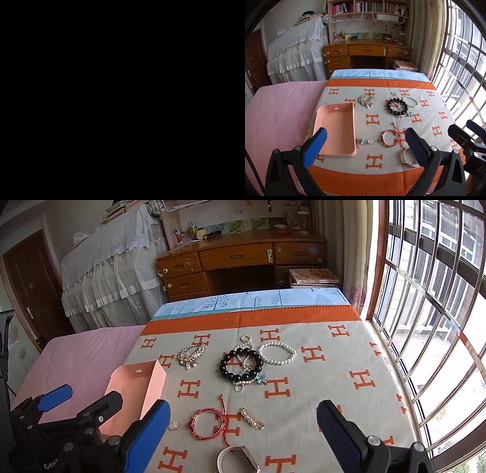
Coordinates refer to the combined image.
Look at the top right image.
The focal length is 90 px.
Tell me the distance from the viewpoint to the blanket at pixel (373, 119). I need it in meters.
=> Around 0.329 meters.
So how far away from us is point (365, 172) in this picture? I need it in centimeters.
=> Estimated at 20.3 centimeters.
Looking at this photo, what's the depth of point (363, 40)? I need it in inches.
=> Around 45.8 inches.
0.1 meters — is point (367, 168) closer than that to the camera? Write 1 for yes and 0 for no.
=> 0
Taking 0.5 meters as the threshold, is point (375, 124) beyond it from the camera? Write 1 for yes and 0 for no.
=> 0
